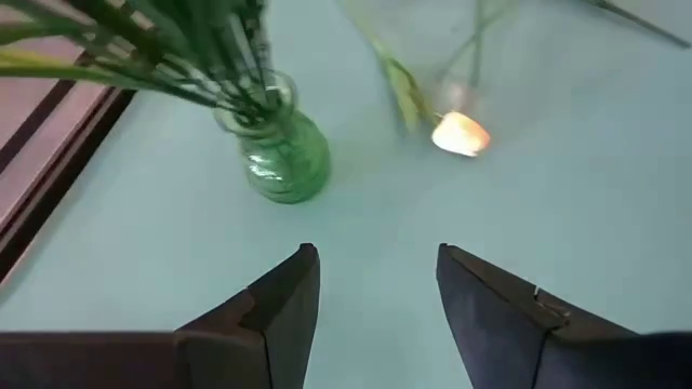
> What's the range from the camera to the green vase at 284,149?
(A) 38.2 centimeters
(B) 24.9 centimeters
(B) 24.9 centimeters
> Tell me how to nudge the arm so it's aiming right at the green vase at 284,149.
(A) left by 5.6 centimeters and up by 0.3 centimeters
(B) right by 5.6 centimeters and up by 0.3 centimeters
(A) left by 5.6 centimeters and up by 0.3 centimeters
